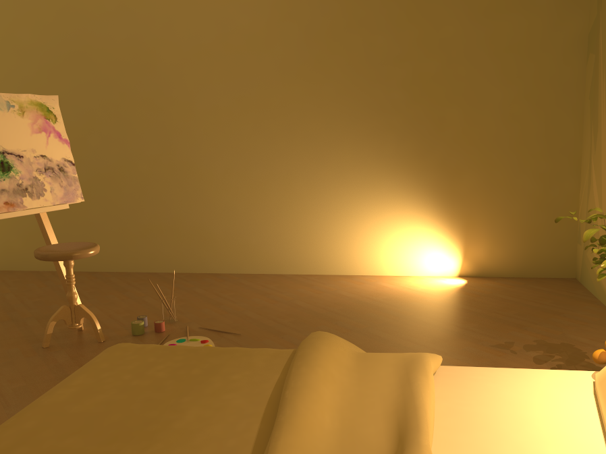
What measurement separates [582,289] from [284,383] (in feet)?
10.9

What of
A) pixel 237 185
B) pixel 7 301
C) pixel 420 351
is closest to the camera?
pixel 420 351

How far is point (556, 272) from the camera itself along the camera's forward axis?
4.58 metres

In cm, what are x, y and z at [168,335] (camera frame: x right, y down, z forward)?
(-79, 64, 354)

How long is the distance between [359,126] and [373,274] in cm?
119

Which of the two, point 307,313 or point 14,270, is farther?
point 14,270

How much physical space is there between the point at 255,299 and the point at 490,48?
2.52 meters

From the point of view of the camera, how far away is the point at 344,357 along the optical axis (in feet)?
6.32

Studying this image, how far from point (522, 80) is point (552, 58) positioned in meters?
0.25

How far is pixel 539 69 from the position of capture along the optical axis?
438 cm

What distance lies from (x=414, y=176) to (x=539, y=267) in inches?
47.3

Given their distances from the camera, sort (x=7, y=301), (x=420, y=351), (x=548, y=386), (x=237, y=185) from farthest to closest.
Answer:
(x=237, y=185) > (x=7, y=301) > (x=420, y=351) > (x=548, y=386)

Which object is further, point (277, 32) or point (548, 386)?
point (277, 32)

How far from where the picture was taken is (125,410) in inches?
64.8

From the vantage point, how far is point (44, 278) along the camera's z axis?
5081mm

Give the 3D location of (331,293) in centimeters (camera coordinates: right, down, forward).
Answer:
(20, 49, 434)

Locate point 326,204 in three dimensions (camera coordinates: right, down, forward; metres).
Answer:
(0.19, -0.18, 4.82)

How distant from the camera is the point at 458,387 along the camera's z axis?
180 centimetres

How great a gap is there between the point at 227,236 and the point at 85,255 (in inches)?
69.8

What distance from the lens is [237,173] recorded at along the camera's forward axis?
4.92 m

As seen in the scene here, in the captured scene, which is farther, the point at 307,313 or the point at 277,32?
the point at 277,32

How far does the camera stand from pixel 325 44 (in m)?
4.63

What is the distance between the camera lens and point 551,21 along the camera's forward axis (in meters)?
4.31
